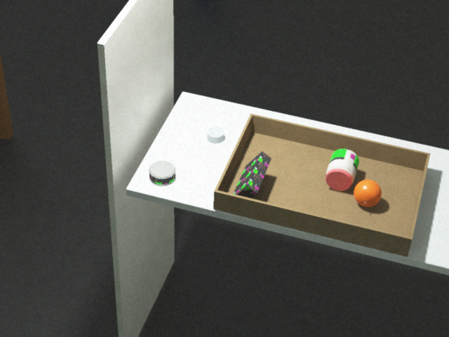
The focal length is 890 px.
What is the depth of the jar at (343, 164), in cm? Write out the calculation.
True size ≈ 13.2 cm
Edges: (335, 189), (348, 150)
Apparent size = √((348 - 335)² + (189 - 150)²) = 41 px
Depth = focal length · true size / apparent size = 890 · 13.2 / 41 = 286.5 cm
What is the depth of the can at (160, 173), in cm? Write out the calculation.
True size ≈ 8.4 cm
Edges: (149, 173), (175, 173)
Apparent size = 175 - 149 = 26 px
Depth = focal length · true size / apparent size = 890 · 8.4 / 26 = 287.5 cm
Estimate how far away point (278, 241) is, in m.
3.900
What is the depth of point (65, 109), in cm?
453.5
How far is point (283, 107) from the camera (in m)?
4.608
